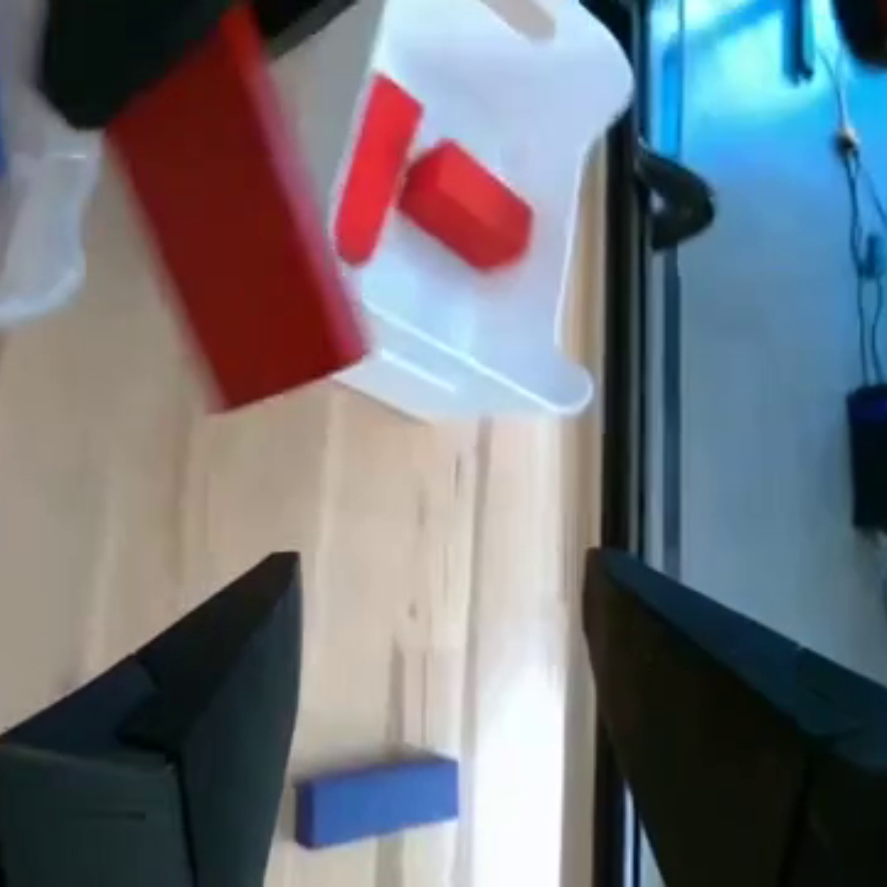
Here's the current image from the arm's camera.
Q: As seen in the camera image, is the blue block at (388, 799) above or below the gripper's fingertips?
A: below
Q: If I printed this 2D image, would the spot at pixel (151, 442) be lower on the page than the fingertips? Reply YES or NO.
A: NO
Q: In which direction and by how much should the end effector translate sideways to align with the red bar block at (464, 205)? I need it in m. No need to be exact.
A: right by 0.03 meters
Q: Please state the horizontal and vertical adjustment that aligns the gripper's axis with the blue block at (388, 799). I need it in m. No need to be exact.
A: left by 0.01 meters, then down by 0.20 meters
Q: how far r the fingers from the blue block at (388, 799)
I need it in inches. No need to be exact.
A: 10 inches
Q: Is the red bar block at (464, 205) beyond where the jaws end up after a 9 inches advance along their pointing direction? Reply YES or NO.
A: YES
